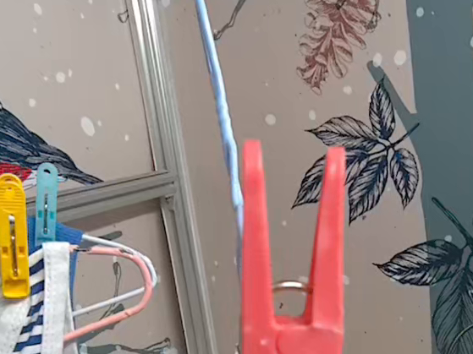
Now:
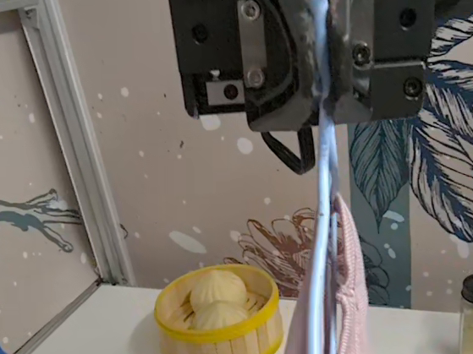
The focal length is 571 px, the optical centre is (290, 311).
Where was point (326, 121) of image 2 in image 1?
moved
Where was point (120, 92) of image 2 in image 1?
[233, 261]
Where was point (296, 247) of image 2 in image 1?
out of view
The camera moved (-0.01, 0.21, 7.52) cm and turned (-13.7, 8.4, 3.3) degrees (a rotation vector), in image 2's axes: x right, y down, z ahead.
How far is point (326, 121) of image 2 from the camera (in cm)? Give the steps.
In image 1: it moved, so can't triangulate
Depth by eye ≈ 16.9 cm
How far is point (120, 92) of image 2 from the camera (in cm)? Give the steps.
In image 1: (233, 261)
Lens distortion: small, but non-square pixels can throw off triangulation
Depth by eye ≈ 83.6 cm
